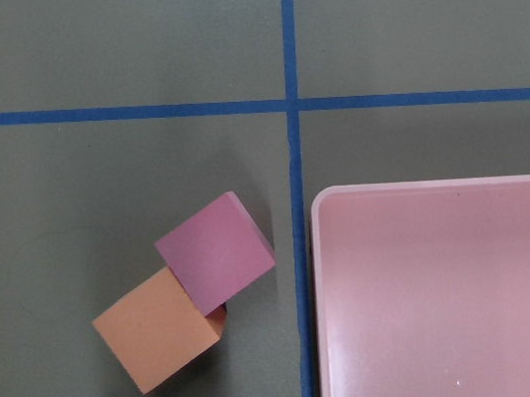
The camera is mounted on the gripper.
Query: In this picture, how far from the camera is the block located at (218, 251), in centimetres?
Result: Approximately 29.5 centimeters
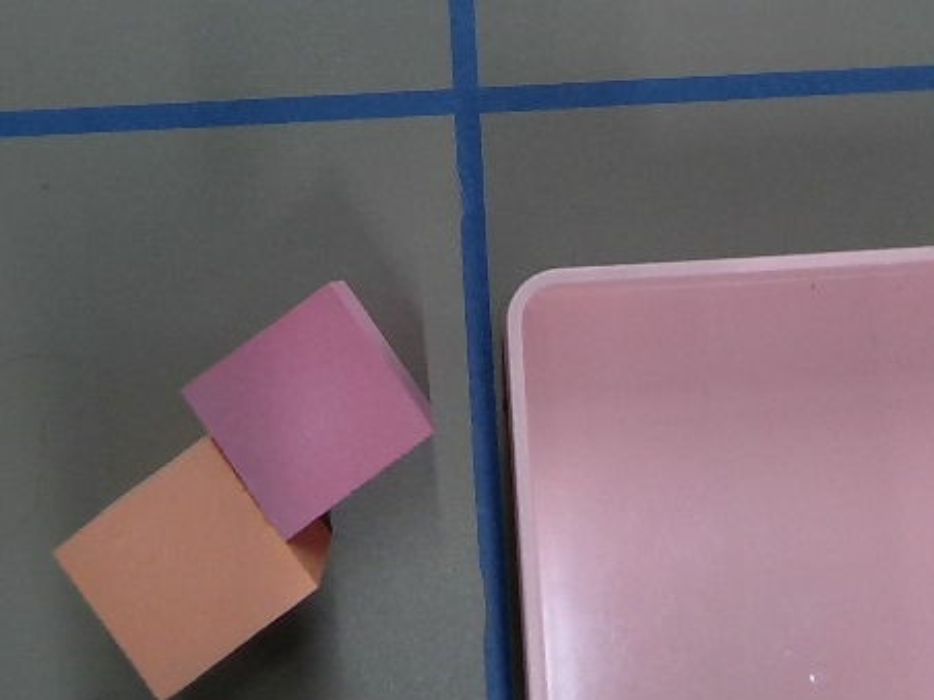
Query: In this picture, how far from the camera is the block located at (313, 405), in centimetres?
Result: Approximately 31.1 centimeters
